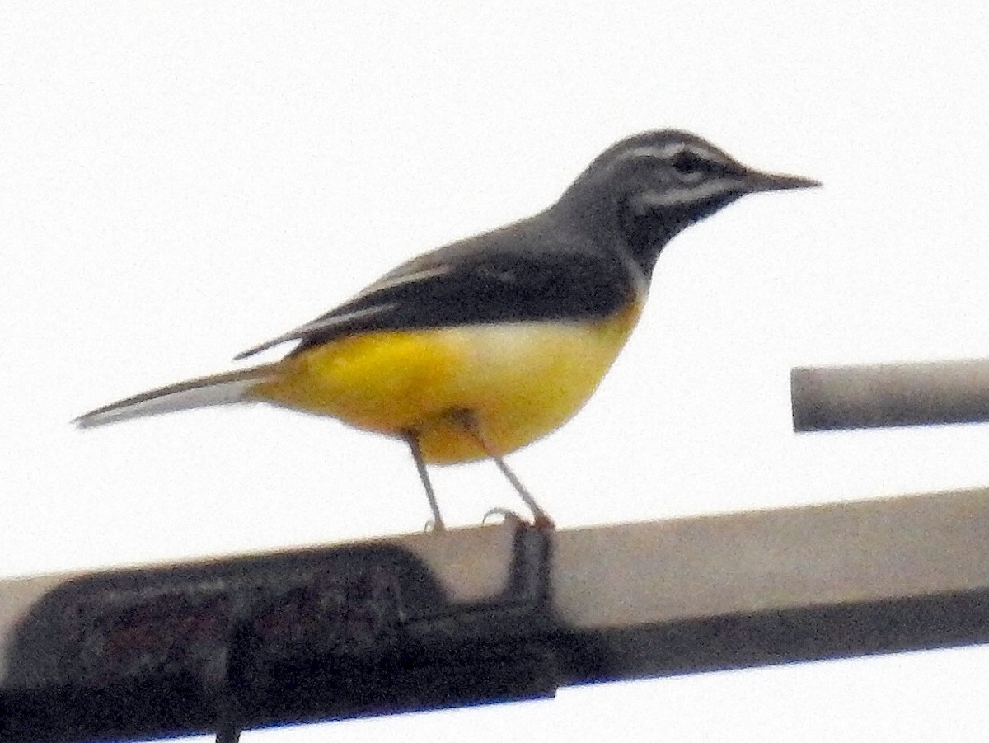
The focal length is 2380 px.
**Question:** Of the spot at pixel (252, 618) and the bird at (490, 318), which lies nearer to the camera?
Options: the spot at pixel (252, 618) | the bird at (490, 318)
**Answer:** the spot at pixel (252, 618)

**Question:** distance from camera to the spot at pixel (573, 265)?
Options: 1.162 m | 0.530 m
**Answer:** 0.530 m

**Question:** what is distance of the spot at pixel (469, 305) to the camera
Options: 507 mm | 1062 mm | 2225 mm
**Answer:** 507 mm

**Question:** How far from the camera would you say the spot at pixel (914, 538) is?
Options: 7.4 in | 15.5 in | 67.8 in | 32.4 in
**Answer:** 15.5 in

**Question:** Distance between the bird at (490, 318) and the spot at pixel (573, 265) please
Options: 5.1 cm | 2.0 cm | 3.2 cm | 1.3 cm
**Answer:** 3.2 cm

